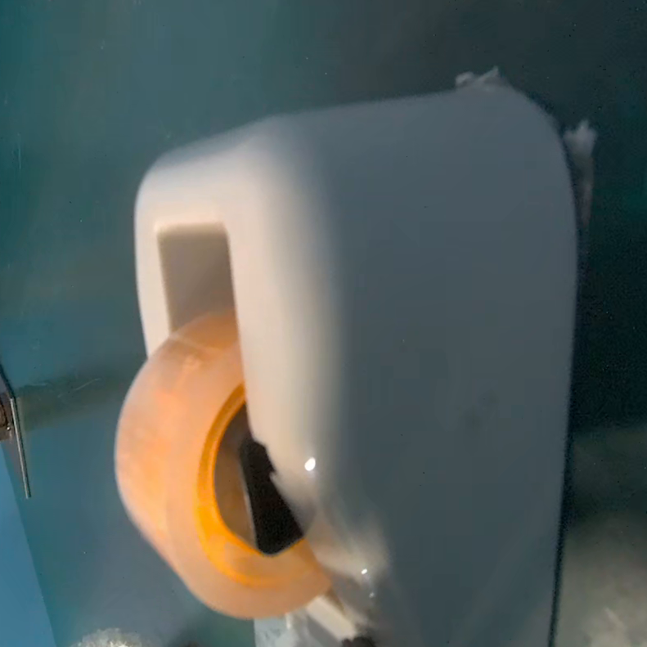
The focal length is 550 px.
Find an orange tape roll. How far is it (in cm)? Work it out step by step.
Pixel: (177, 471)
Endpoints: (158, 349), (252, 617)
Apparent span = √((252 - 158)² + (617 - 349)²) = 284 px
Physical span ≈ 4.2 cm
Depth = focal length × physical span / apparent span = 550 × 4.2 / 284 = 8.1 cm
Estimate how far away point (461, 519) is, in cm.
8.1
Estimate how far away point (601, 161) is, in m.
0.078
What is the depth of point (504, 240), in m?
0.074
